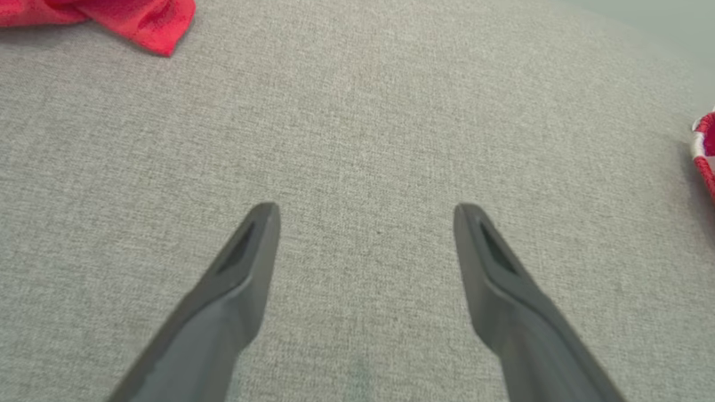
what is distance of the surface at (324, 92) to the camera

211 mm

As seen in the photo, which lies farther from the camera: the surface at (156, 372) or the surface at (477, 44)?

the surface at (477, 44)

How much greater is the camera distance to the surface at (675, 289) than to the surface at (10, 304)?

77 mm

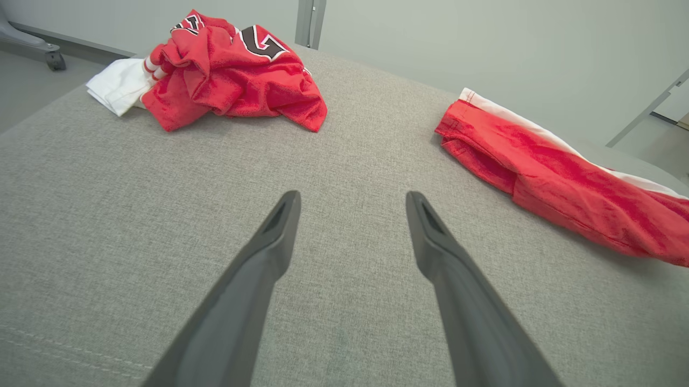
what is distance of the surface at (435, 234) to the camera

79 mm

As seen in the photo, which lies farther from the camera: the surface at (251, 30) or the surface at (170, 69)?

the surface at (251, 30)

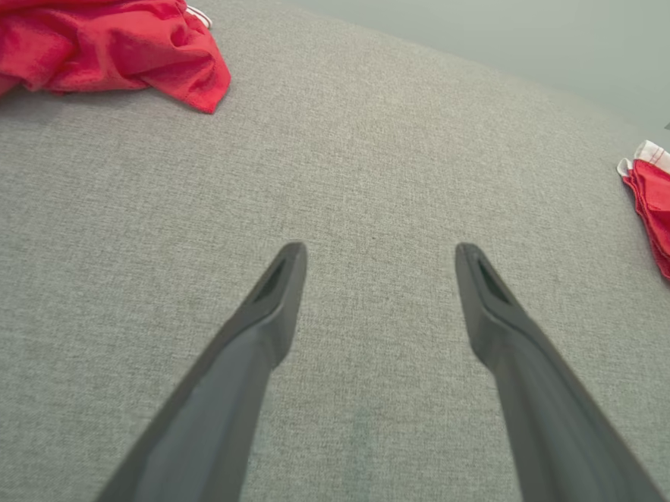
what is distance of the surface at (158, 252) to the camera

180 mm

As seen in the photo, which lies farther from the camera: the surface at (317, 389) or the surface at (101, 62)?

the surface at (101, 62)

